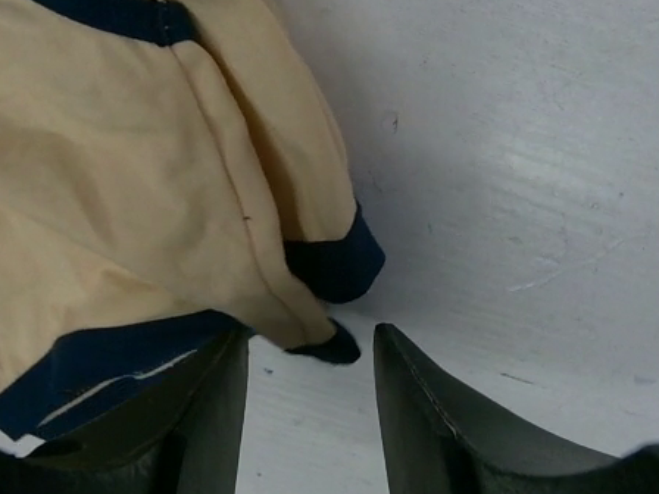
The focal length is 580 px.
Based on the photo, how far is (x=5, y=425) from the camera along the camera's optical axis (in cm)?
18.0

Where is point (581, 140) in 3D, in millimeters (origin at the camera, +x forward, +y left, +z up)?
(128, -56, 24)

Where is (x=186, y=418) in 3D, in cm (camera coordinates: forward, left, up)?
(8.3, 2.0, -2.4)

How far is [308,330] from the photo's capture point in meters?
0.150

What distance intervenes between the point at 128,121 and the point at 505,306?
0.340 feet

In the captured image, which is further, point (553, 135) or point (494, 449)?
point (553, 135)

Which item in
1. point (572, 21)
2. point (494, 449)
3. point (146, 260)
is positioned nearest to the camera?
point (494, 449)

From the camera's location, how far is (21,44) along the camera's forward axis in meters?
0.120

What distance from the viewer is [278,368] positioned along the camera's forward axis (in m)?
0.176

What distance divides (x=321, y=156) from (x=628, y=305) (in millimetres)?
88

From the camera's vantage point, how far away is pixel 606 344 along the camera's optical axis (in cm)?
15.6

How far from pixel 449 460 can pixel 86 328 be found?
11.4 centimetres

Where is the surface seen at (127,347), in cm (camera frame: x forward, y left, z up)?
(15.3, 5.4, -2.7)

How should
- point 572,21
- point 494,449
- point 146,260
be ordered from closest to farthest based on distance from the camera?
point 494,449
point 572,21
point 146,260

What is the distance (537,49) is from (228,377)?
9.2 cm

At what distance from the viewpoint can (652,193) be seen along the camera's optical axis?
0.132 meters

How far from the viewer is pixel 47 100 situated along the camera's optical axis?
0.126 m

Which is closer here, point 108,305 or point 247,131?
point 247,131

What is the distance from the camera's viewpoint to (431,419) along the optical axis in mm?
84

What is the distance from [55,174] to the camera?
0.435 feet

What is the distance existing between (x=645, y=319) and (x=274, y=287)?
95 mm

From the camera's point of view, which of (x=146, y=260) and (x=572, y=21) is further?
(x=146, y=260)

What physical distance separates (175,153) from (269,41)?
3.2 centimetres
